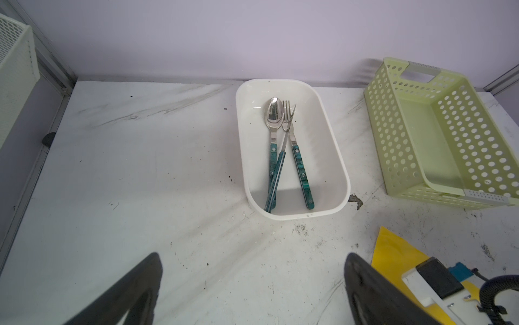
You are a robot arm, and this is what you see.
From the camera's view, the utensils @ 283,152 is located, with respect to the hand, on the right.
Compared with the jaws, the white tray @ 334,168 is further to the right in the image.
